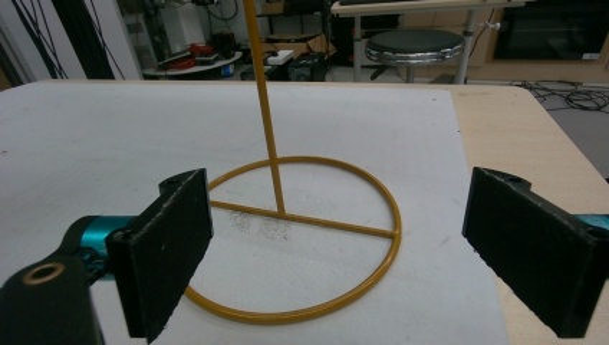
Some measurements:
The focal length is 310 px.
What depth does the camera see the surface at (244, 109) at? 40.5 centimeters
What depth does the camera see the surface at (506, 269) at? 8.6 centimeters
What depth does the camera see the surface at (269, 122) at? 18.0 centimeters
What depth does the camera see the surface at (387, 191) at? 22.9 centimeters
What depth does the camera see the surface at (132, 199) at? 25.8 centimeters
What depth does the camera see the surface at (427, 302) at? 15.8 centimeters
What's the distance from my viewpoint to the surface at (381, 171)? 26.2 centimeters
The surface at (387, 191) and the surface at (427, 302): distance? 8.8 centimeters
